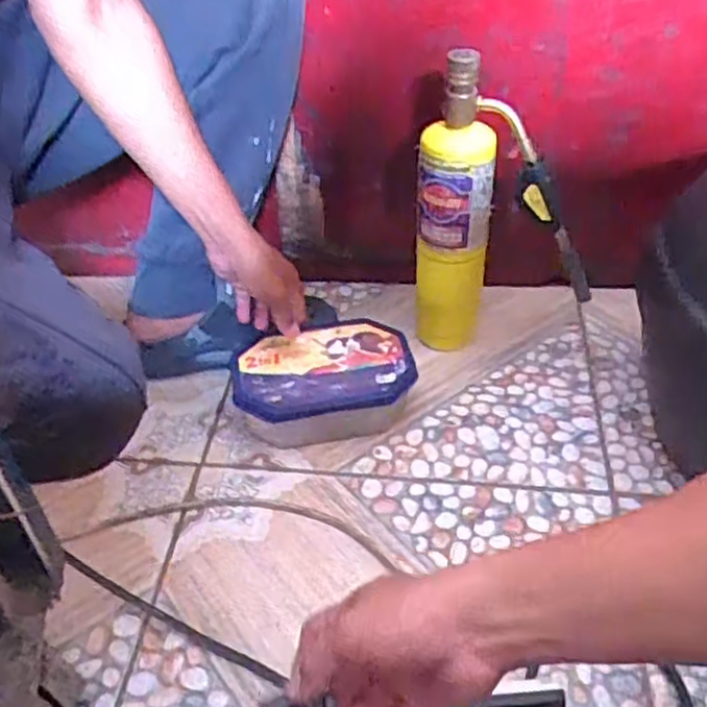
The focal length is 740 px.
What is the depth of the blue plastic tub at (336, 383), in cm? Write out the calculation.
Edges: (232, 403), (416, 365)
Physical size: about 19.5 cm
Apparent size = sqrt((416 - 232)^2 + (403 - 365)^2) = 188 px
Distance = focal length * physical size / apparent size = 740 * 19.5 / 188 = 76.8 cm
